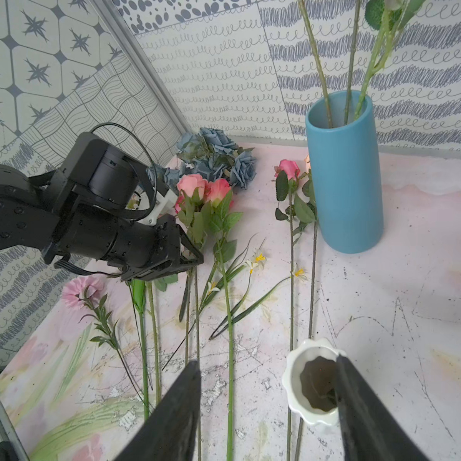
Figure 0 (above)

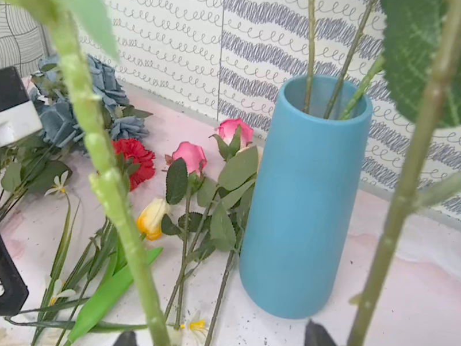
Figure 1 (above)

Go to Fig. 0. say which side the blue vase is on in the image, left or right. right
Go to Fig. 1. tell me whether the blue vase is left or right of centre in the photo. right
